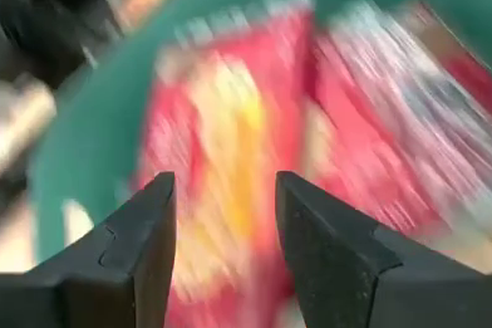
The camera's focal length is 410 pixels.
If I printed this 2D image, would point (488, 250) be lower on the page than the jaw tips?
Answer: Yes.
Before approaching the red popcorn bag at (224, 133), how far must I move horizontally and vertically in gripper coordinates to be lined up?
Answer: Go 0.005 metres right and 0.022 metres down.
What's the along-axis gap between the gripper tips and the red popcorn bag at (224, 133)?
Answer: About 0.089 metres along the axis.
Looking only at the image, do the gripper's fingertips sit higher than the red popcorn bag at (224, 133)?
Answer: No.
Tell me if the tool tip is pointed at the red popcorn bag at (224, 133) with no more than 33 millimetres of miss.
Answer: Yes.
